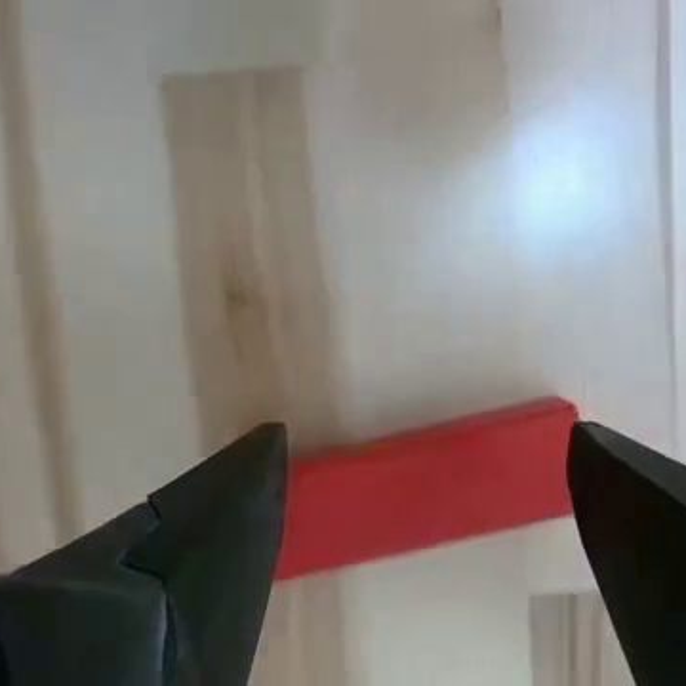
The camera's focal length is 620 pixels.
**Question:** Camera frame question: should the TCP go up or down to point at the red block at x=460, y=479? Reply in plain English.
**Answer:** Shift down, then it points at the red block at x=460, y=479.

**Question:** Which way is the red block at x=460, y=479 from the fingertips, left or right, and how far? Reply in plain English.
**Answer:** Something like 1 cm right.

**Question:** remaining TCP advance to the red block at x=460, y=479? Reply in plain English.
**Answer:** The red block at x=460, y=479: 4 cm.

